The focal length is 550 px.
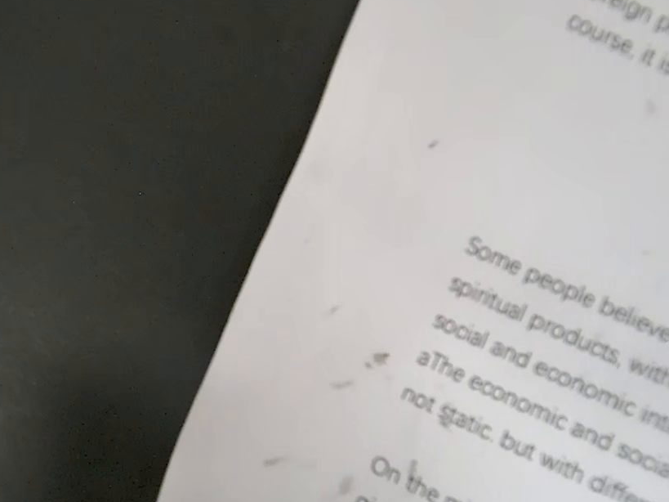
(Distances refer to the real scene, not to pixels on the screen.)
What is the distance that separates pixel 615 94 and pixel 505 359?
0.045 m

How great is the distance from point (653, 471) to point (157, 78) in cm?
10.5

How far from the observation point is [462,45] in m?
0.106

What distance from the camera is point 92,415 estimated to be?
8.5 centimetres

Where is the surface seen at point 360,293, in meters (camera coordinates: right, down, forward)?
(0.003, 0.007, 0.099)

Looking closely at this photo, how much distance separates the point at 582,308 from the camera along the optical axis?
11.1 cm

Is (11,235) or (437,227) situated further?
(437,227)

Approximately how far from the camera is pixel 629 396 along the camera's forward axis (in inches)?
4.46

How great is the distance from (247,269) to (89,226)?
0.027 m

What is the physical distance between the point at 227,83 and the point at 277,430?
0.055 m

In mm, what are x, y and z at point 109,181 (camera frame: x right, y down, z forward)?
(-37, -11, 86)

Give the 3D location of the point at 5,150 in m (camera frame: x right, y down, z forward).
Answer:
(-0.053, -0.016, 0.080)

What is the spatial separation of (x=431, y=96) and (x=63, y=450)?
0.084 m

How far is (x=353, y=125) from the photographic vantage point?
0.100m

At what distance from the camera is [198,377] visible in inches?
3.57

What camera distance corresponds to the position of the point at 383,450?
3.93 inches

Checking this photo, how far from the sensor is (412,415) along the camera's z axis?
10.2 cm

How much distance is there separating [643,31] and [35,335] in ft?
0.372

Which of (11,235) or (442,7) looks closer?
(11,235)

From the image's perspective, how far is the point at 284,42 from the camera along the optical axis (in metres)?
0.096

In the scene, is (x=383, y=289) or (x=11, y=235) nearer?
(x=11, y=235)
